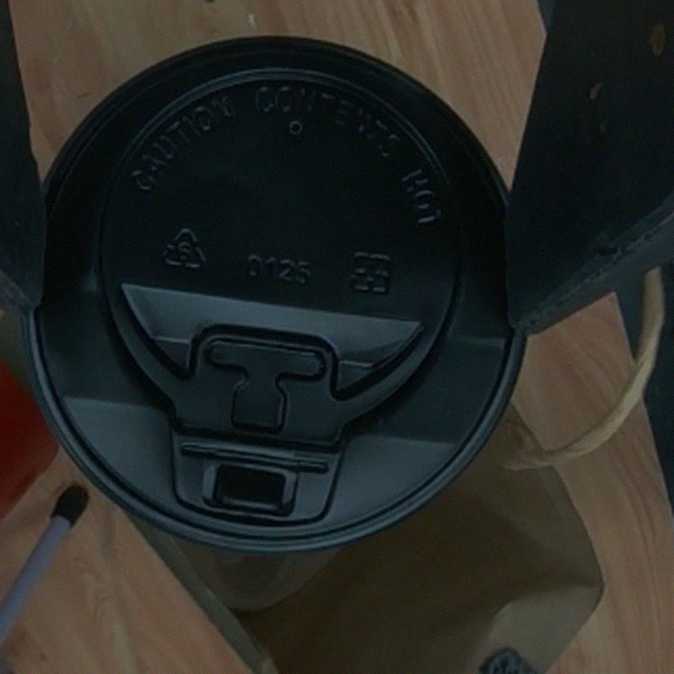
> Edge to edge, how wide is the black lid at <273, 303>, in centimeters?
7.6 cm
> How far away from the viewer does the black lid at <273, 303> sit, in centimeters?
14.0 cm
